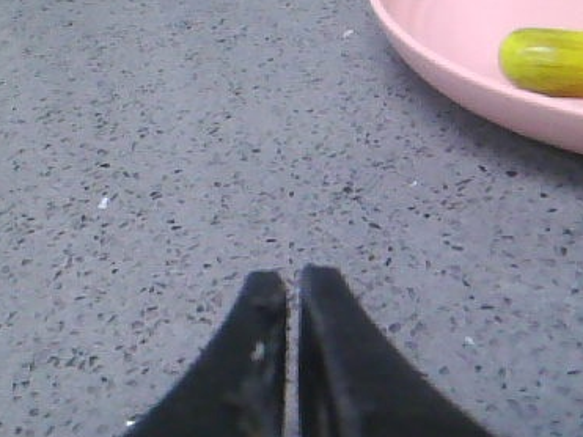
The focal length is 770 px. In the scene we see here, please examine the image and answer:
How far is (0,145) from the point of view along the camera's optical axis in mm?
246

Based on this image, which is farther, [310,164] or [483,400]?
[310,164]

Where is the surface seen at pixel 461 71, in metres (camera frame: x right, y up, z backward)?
(0.046, 0.040, -0.208)

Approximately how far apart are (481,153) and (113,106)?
0.12 meters

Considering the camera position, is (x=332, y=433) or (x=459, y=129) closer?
(x=332, y=433)

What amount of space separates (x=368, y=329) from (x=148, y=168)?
0.15 metres

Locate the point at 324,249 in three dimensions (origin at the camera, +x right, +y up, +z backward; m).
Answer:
(0.008, -0.008, -0.198)

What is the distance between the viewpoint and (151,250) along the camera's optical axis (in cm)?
20.3

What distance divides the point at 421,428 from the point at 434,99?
189mm

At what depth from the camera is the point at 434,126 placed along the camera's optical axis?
23.7 cm

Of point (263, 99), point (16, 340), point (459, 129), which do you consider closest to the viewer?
point (16, 340)

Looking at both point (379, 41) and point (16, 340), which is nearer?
point (16, 340)

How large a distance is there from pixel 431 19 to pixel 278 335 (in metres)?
0.21

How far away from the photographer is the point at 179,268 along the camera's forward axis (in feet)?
0.65

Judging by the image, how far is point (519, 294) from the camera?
183 millimetres

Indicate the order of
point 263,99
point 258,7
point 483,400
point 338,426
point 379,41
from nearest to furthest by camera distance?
point 338,426 → point 483,400 → point 263,99 → point 379,41 → point 258,7

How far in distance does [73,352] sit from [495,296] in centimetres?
9.7

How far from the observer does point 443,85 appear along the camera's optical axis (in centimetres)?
22.0

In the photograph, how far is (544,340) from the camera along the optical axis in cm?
17.2

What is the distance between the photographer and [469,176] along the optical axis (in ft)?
0.71

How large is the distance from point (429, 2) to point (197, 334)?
0.17m

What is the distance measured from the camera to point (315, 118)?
24.5 centimetres

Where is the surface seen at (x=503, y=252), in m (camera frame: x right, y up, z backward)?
(0.052, -0.008, -0.193)
